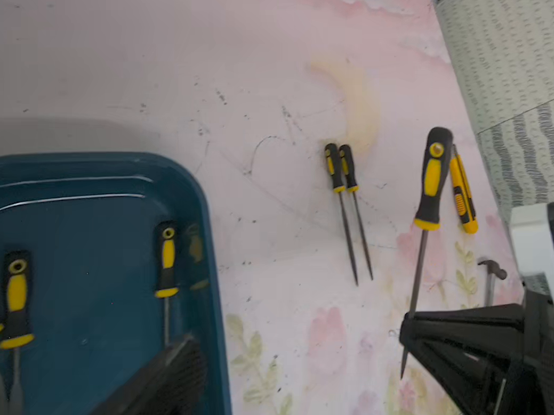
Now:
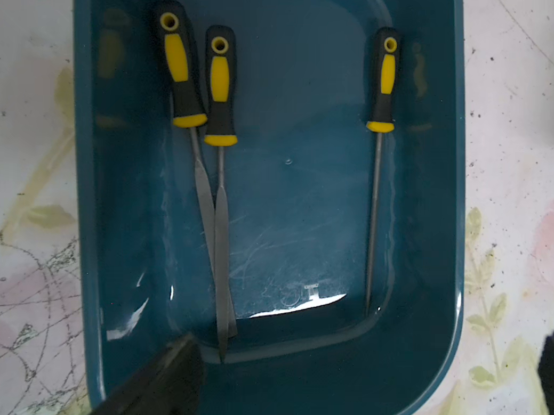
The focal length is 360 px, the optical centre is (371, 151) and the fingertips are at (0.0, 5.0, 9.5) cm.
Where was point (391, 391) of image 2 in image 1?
out of view
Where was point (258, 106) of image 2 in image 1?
[52, 302]
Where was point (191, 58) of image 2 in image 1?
out of view
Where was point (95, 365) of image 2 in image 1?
out of view
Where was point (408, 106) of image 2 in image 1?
[188, 271]
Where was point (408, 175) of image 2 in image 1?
[193, 323]
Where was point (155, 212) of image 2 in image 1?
out of view
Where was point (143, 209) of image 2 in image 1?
out of view
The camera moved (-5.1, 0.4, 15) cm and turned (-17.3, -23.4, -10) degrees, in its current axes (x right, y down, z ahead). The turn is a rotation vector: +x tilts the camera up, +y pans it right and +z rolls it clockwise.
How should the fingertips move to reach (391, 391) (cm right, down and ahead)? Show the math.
Same point in image 1: out of view, so can't triangulate
Depth by eye: about 19.5 cm
Right of the camera: about 1.1 cm
Down from the camera: about 12.2 cm
Offset = (right, down, depth) - fingertips = (1.1, 12.2, 19.5) - (0.0, 5.0, 9.5) = (1.1, 7.2, 10.0) cm
Would closing now pinch that exact spot? no
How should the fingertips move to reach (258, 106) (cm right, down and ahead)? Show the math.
Same point in image 1: (52, 302)
Lens distortion: small, but non-square pixels can throw off triangulation
Depth by eye: about 21.4 cm
Right of the camera: about -6.8 cm
Down from the camera: about -2.5 cm
Offset = (right, down, depth) - fingertips = (-6.8, -2.5, 21.4) - (0.0, 5.0, 9.5) = (-6.8, -7.5, 11.9) cm
Would closing now pinch that exact spot? no
